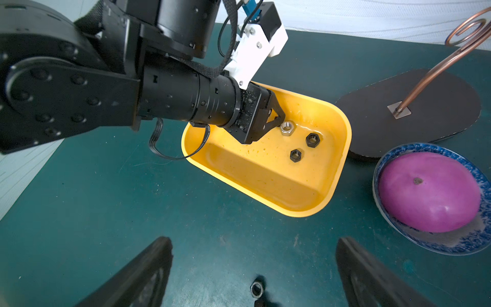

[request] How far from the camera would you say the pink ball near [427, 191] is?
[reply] 7.2 in.
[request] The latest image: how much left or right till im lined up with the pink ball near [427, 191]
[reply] 7.4 in right.
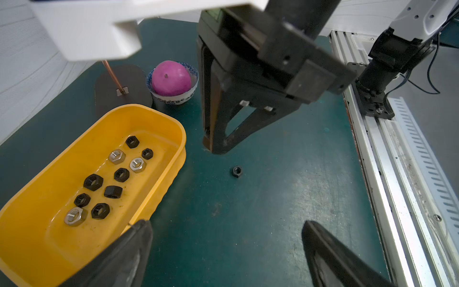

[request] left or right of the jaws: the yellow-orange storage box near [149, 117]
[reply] Left.
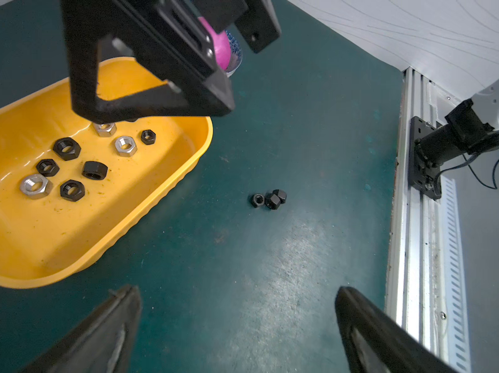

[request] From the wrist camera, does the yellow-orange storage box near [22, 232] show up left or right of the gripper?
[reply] Left.
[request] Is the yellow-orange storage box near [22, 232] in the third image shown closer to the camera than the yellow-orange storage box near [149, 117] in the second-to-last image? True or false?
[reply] True.
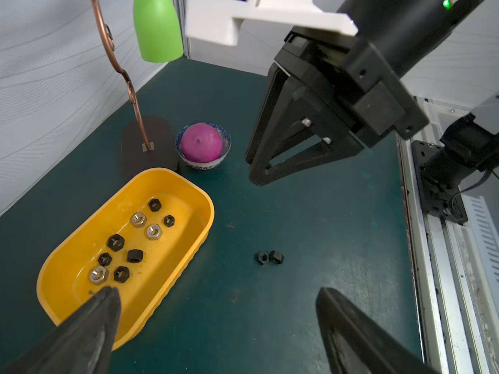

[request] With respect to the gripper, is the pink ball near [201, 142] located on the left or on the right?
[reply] Left.
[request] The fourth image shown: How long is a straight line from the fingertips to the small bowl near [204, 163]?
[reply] 12.7 in.
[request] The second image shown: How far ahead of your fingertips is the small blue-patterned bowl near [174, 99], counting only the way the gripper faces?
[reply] 10.7 in.
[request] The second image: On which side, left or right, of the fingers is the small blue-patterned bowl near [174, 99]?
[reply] Left.
